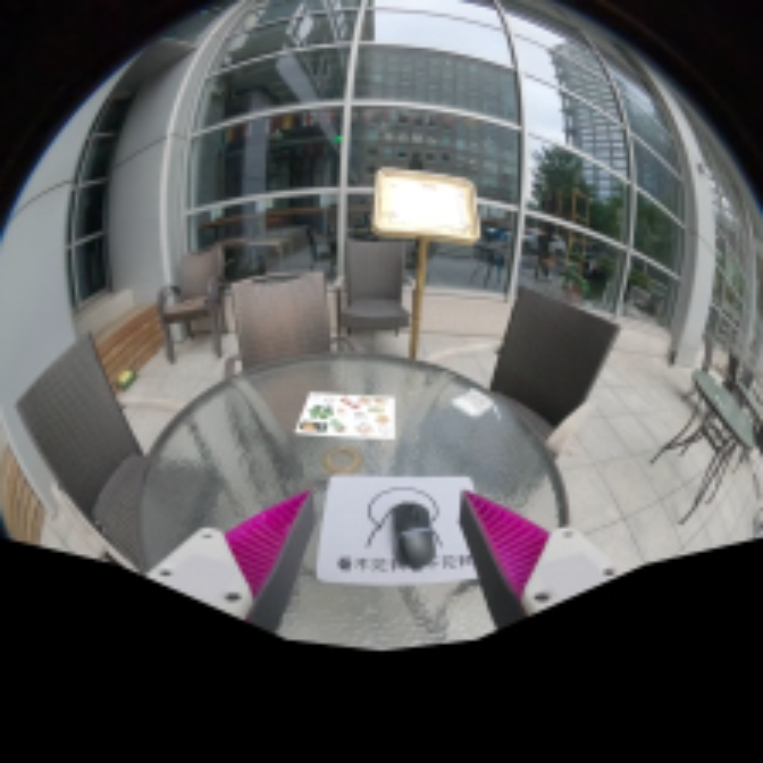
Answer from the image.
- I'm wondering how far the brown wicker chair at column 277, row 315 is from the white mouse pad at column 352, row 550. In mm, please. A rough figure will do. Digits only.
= 1270
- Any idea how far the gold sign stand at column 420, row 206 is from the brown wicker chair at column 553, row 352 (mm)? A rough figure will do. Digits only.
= 827
